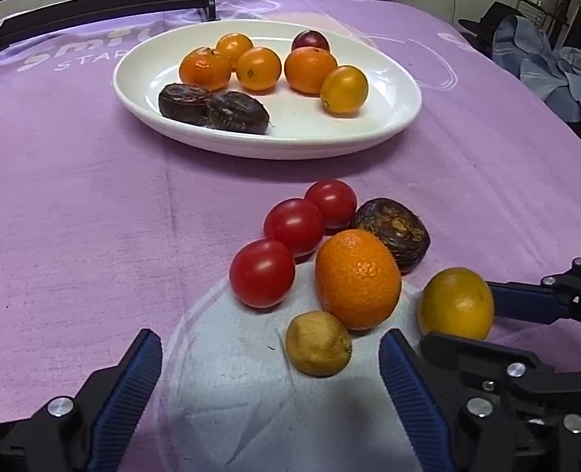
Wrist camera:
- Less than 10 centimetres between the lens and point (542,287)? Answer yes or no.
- No
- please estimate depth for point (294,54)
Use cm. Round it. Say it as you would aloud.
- Twenty-seven centimetres
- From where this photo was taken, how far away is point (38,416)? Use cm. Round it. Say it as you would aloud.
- Six centimetres
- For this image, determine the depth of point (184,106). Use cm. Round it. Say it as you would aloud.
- Twenty-two centimetres
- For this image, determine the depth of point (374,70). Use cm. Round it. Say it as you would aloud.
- Thirty-two centimetres
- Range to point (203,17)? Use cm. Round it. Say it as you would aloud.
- Forty-one centimetres
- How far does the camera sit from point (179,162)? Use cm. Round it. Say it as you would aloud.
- Twenty-two centimetres
